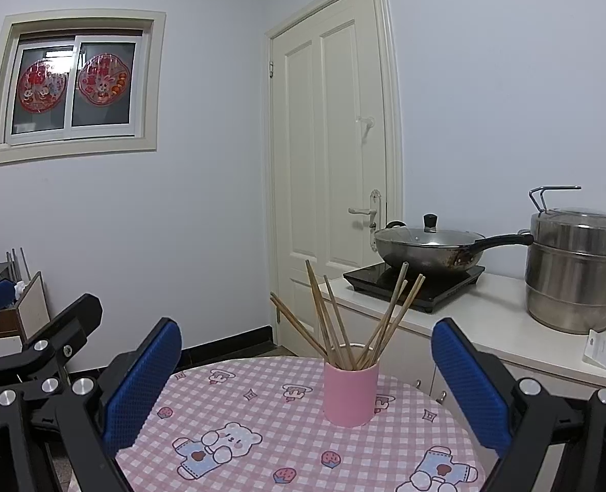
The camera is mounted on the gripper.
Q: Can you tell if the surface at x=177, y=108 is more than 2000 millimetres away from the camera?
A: no
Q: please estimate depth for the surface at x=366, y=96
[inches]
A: around 47.5 inches
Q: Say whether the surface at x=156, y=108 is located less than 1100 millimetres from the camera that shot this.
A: no
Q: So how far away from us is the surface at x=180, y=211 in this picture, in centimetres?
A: around 163.7 centimetres
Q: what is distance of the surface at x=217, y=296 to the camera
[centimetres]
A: around 183.8 centimetres
